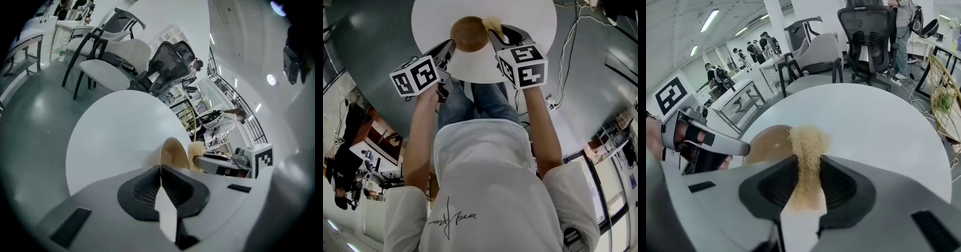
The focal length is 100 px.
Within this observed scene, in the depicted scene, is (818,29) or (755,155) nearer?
(755,155)

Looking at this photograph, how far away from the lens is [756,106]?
1.708 metres

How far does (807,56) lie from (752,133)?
91.2 cm

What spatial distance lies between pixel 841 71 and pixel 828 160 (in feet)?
2.402

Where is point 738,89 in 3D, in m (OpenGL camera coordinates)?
(-0.929, 0.474, -1.178)

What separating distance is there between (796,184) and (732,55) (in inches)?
257.22

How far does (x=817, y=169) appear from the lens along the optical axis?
0.109m

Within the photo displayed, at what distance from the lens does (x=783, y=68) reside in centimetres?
96.6

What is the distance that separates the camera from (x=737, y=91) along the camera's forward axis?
1.163 m

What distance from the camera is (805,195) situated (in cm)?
11.4

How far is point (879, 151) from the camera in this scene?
0.487ft

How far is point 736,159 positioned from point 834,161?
0.816ft

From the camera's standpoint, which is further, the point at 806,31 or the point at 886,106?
the point at 806,31

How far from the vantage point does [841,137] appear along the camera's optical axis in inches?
7.53

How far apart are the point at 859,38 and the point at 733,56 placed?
6.113 m

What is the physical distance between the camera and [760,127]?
0.911 ft

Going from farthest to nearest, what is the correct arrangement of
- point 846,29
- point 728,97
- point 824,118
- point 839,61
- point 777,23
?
point 777,23
point 728,97
point 846,29
point 839,61
point 824,118

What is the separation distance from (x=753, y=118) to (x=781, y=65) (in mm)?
1000

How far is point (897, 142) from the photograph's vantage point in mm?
141

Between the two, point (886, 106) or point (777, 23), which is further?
point (777, 23)

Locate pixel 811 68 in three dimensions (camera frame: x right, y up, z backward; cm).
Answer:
(15.0, 116.6, -176.2)

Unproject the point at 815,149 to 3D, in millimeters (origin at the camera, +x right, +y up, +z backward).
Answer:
(13, -26, -109)

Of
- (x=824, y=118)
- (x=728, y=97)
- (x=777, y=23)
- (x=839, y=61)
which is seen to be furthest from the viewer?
(x=777, y=23)
